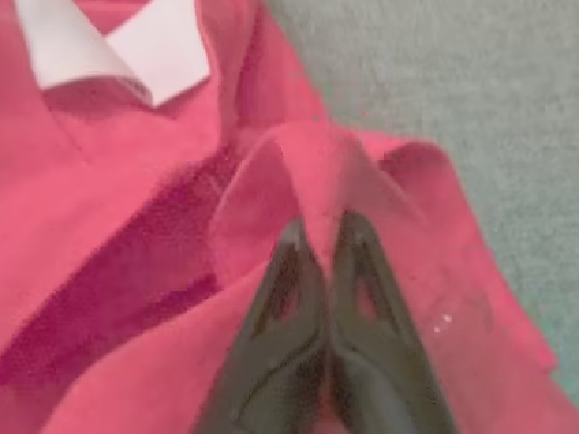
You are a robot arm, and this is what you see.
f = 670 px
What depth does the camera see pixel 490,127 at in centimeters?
17.1

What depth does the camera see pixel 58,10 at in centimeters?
14.6

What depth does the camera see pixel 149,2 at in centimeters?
16.7

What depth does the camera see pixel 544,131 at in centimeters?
17.1

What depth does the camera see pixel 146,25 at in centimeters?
16.3

